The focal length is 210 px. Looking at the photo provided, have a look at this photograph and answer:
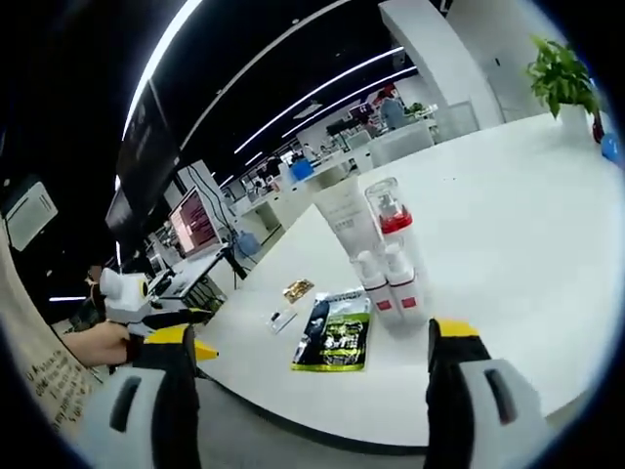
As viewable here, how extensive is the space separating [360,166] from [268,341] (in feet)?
7.516

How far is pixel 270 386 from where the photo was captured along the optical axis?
0.239 m

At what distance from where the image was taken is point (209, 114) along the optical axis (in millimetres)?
2850

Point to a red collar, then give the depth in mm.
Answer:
[396,224], 204 mm

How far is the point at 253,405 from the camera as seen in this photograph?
218mm

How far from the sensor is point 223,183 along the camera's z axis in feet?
16.141

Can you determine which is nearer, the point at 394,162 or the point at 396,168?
the point at 396,168

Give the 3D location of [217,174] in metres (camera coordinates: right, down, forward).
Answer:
(-2.399, -1.544, 4.767)

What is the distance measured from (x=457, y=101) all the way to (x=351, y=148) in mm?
1953

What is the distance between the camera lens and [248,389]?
0.247 m

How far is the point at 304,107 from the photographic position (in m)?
4.382

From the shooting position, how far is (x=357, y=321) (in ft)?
0.892

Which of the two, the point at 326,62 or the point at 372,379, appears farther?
the point at 326,62

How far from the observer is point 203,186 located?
12.416 feet

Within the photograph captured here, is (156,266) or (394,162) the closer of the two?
(394,162)

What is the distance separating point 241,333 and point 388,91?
18.760 ft

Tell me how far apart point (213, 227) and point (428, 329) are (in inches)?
26.25

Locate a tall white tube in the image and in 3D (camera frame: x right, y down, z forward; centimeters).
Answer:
(344,218), at (3.9, -1.8, 23.3)

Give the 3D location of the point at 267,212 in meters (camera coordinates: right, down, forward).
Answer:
(-0.811, -0.408, 3.787)
